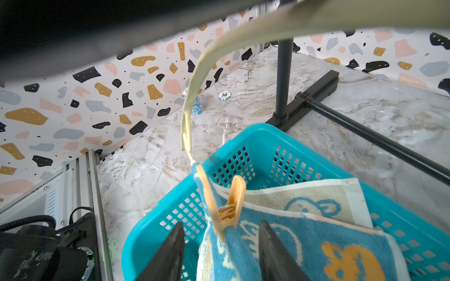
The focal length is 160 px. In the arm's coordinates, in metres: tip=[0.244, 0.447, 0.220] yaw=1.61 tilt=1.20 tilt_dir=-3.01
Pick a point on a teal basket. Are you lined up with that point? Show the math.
Teal basket: pixel (263, 155)
Where the gripper would land, going straight down: (230, 239)
Offset right in the image ≈ 0.042 m
Offset up in the image ≈ 0.140 m
Image right, in the arm's axes = (cos(yaw), sin(yaw)) = (cos(1.61), sin(1.61)) = (-0.039, 0.999)
Image up, in the arm's axes = (-sin(yaw), cos(yaw)) = (-0.999, -0.039)
Move = offset right × image right + offset up × image up = 0.042 × (-0.039, 0.999) + 0.140 × (-0.999, -0.039) = (-0.141, 0.036) m
Target = tip + move = (0.244, 0.447) + (-0.141, 0.036) = (0.103, 0.483) m
Distance to move = √((-0.141)² + 0.036²) = 0.146 m
Lined up (within 0.02 m)? 0.146 ≥ 0.02, so no
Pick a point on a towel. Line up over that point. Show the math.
Towel: pixel (336, 250)
Where the gripper would land, going straight down: (230, 239)
Offset right in the image ≈ 0.091 m
Offset up in the image ≈ 0.003 m
Image right, in the arm's axes = (cos(yaw), sin(yaw)) = (cos(1.61), sin(1.61)) = (-0.039, 0.999)
Image up, in the arm's axes = (-sin(yaw), cos(yaw)) = (-0.999, -0.039)
Move = offset right × image right + offset up × image up = 0.091 × (-0.039, 0.999) + 0.003 × (-0.999, -0.039) = (-0.007, 0.091) m
Target = tip + move = (0.244, 0.447) + (-0.007, 0.091) = (0.237, 0.538) m
Distance to move = √((-0.007)² + 0.091²) = 0.091 m
Lined up before the move (within 0.02 m)? 0.091 ≥ 0.02, so no
